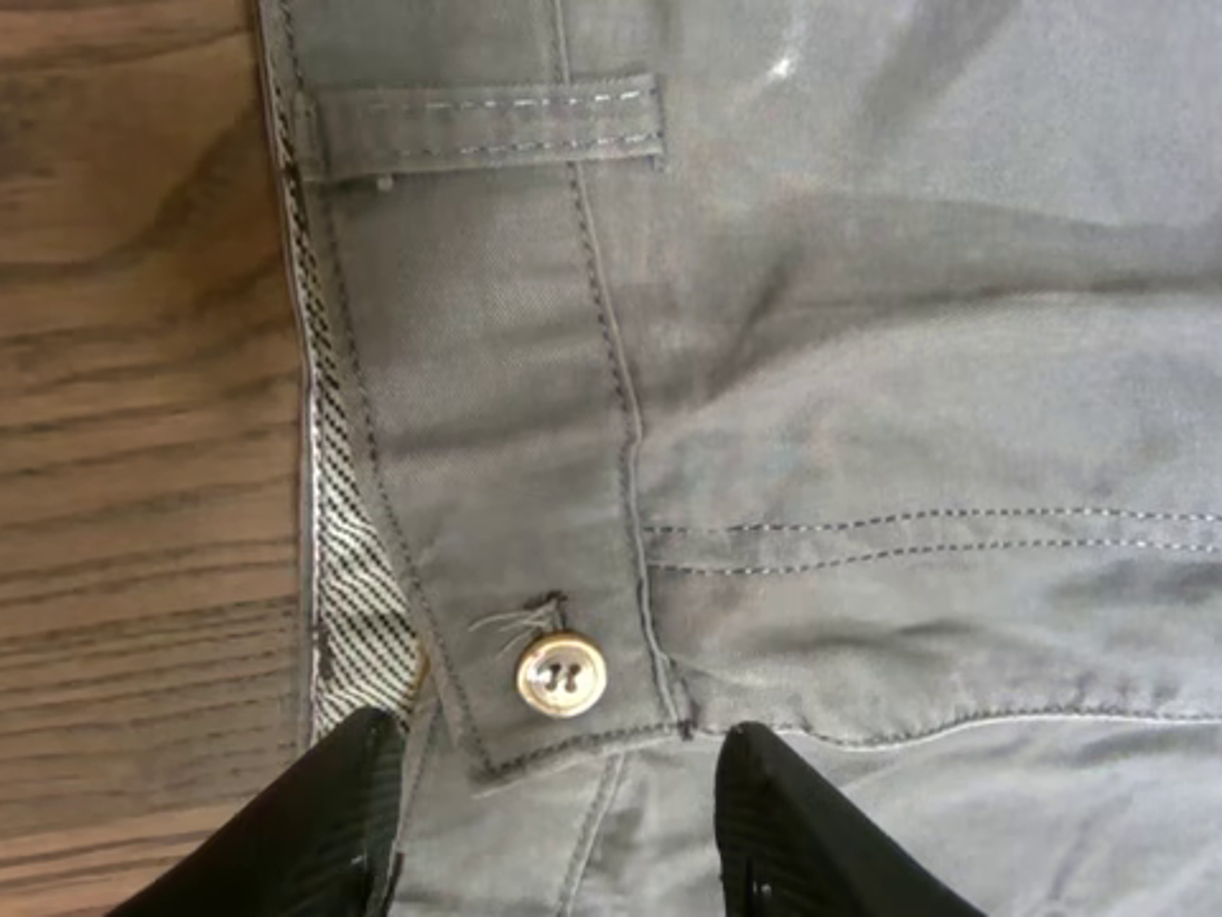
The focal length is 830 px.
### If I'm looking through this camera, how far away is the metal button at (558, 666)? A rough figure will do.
15 cm

